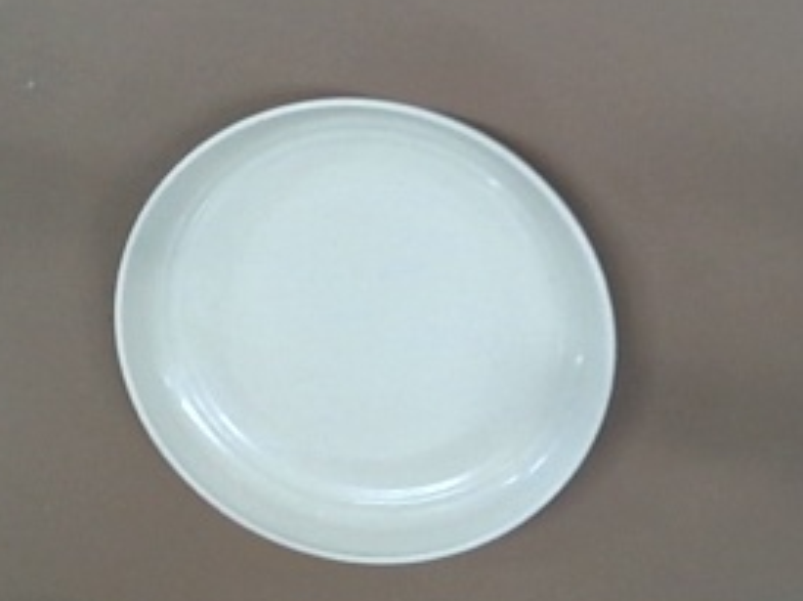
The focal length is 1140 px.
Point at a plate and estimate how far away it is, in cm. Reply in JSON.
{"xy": [361, 312], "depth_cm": 46.3}
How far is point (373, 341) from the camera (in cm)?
46.6
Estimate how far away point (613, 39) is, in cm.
41.8
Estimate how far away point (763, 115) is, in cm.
42.1
